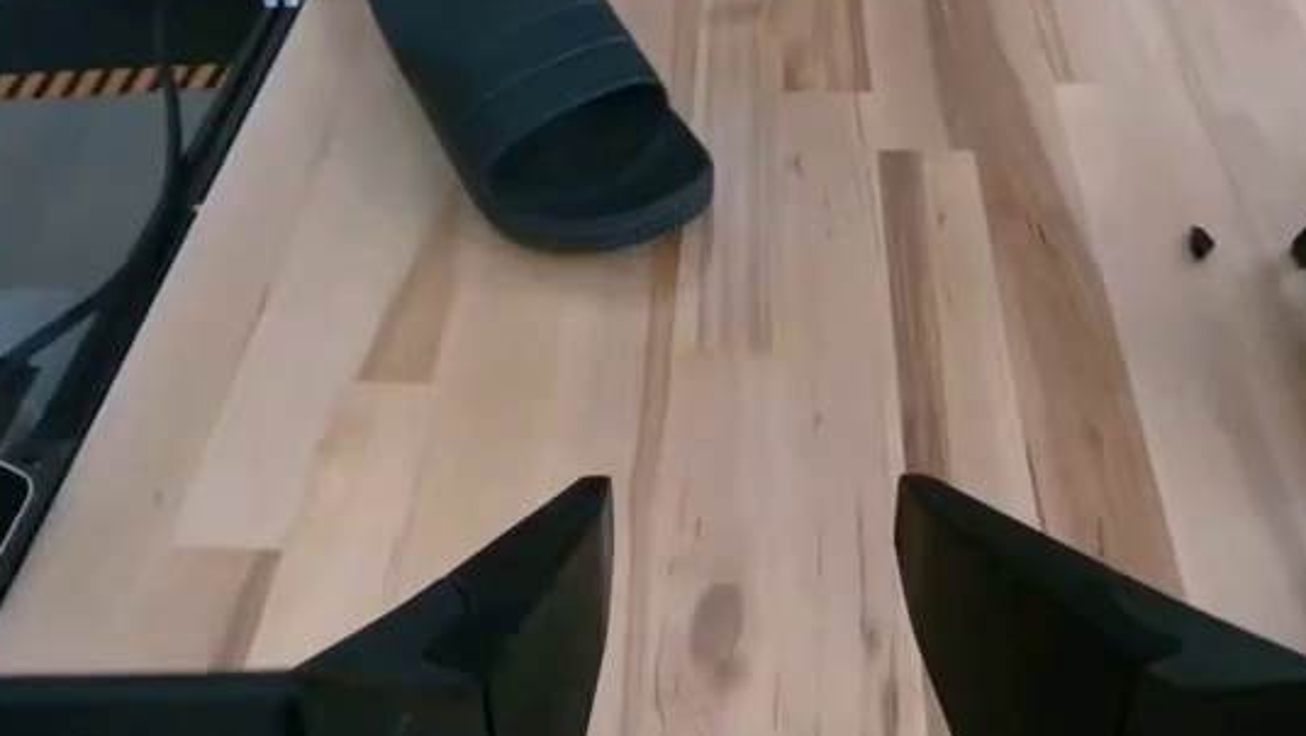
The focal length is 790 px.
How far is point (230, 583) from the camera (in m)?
0.273
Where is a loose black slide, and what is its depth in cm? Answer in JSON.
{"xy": [544, 91], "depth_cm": 32.2}
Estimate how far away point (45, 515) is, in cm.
28.7
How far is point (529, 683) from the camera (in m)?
0.068
